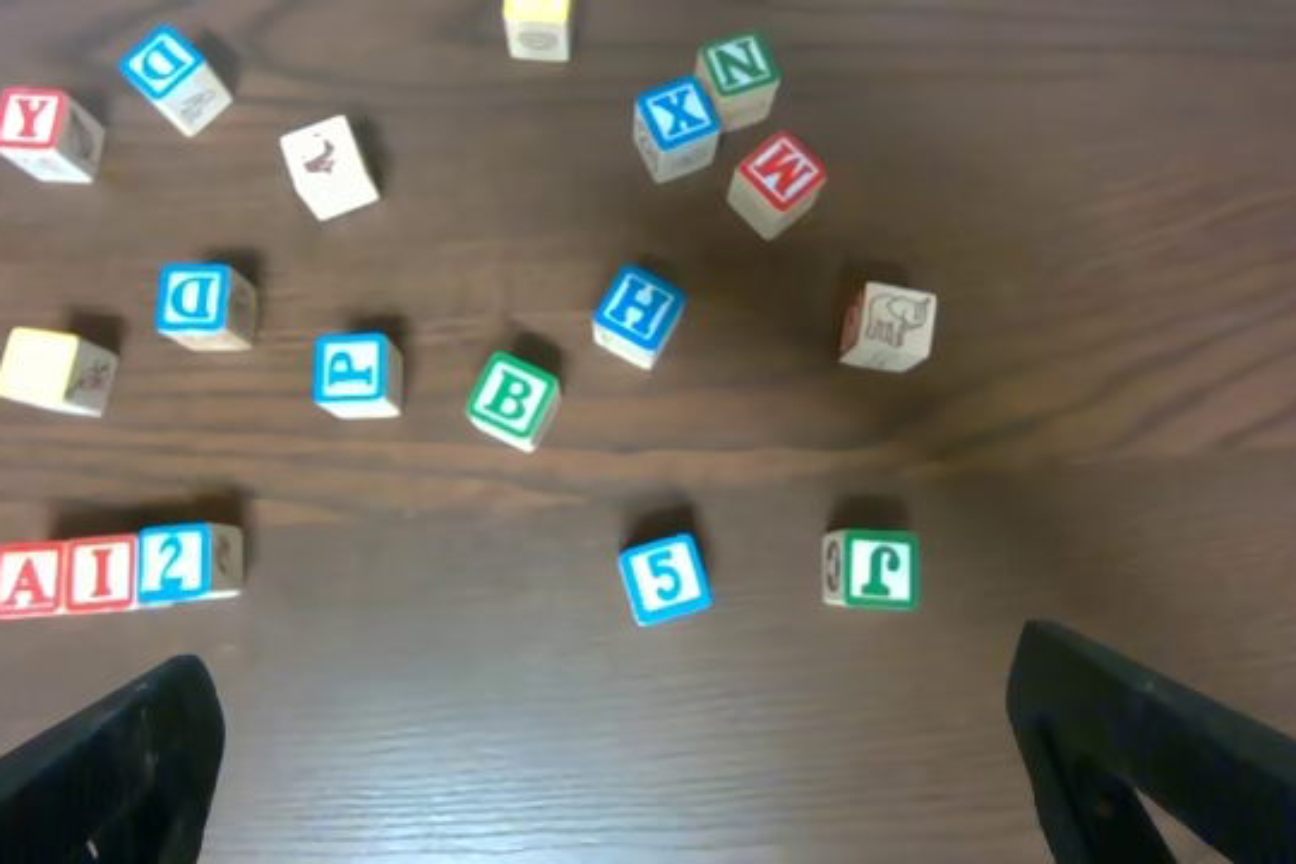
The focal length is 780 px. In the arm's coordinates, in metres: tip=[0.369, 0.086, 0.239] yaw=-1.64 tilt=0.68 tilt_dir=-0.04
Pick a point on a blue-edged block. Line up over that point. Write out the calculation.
Blue-edged block: at (661, 565)
Spot straight below the gripper: (605, 651)
Gap right in the image ≈ 0.022 m
Gap up in the image ≈ 0.035 m
Image right, in the arm's axes = (cos(yaw), sin(yaw)) = (cos(-1.64), sin(-1.64)) = (-0.069, -0.998)
Image up, in the arm's axes = (-sin(yaw), cos(yaw)) = (0.998, -0.069)
Move = gap right · image right + gap up · image up = 0.022 · (-0.069, -0.998) + 0.035 · (0.998, -0.069) = (0.033, -0.024) m
Target = tip + move = (0.369, 0.086) + (0.033, -0.024) = (0.402, 0.062) m
Distance to move = √(0.033² + (-0.024)²) = 0.041 m
Lined up to begin with (within 0.02 m)? 0.041 ≥ 0.02, so no
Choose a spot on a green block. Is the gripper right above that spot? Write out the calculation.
Green block: at (870, 555)
Spot straight below the gripper: (605, 651)
Gap right in the image ≈ 0.106 m
Gap up in the image ≈ 0.038 m
Image right, in the arm's axes = (cos(yaw), sin(yaw)) = (cos(-1.64), sin(-1.64)) = (-0.069, -0.998)
Image up, in the arm's axes = (-sin(yaw), cos(yaw)) = (0.998, -0.069)
Move = gap right · image right + gap up · image up = 0.106 · (-0.069, -0.998) + 0.038 · (0.998, -0.069) = (0.031, -0.108) m
Target = tip + move = (0.369, 0.086) + (0.031, -0.108) = (0.400, -0.022) m
Distance to move = √(0.031² + (-0.108)²) = 0.112 m
Lined up (within 0.02 m)? 0.112 ≥ 0.02, so no
